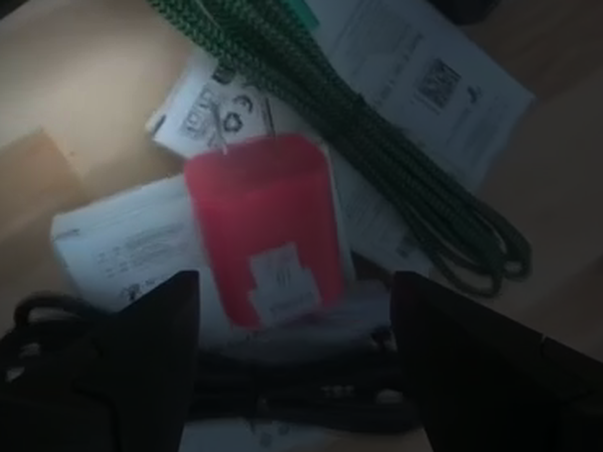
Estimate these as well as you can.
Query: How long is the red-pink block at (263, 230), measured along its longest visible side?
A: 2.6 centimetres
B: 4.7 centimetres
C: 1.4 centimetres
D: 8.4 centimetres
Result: B
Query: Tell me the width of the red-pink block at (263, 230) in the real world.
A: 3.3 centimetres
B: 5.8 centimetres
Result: A
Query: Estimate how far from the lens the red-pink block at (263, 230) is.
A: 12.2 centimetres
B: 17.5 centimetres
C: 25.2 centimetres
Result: A
